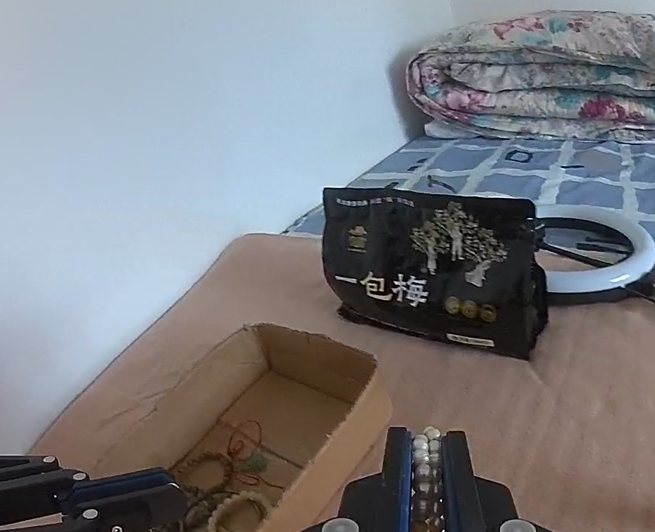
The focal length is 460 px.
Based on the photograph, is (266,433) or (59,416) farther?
(59,416)

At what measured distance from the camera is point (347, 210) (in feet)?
1.583

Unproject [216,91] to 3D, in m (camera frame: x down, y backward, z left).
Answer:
(-0.293, -0.721, 0.196)

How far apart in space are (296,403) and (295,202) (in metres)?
0.552

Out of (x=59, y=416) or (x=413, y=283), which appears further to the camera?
(x=59, y=416)

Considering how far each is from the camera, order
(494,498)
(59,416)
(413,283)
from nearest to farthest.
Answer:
(494,498)
(413,283)
(59,416)

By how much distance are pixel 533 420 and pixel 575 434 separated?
0.039 m

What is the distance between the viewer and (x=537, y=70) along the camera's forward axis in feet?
3.113

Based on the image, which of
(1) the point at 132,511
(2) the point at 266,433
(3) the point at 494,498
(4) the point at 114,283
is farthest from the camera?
(4) the point at 114,283

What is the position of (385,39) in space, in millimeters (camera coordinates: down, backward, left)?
(-602, -1099, -127)

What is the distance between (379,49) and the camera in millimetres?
1087

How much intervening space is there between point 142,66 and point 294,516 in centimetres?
62.2

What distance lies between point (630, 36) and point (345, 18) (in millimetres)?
645

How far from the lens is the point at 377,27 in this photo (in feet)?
3.496

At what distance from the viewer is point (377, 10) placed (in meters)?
1.059

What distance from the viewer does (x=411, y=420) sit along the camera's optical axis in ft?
1.215

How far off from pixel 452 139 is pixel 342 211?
80.4 cm

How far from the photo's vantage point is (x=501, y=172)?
2.762ft

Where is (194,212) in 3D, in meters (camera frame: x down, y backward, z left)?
(-0.089, -0.719, 0.216)

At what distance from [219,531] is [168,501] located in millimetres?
166

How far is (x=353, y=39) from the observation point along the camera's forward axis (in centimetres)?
99.6

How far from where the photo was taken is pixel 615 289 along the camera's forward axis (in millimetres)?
415

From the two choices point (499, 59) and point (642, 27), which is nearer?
point (642, 27)
